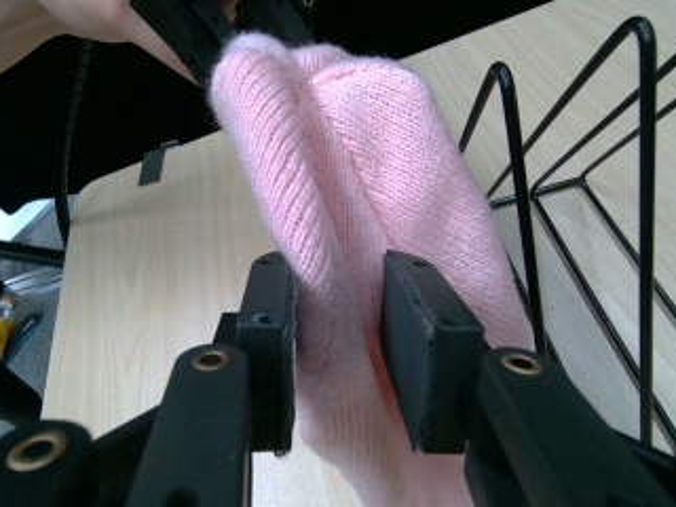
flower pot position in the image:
no flower pot visible
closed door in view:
false
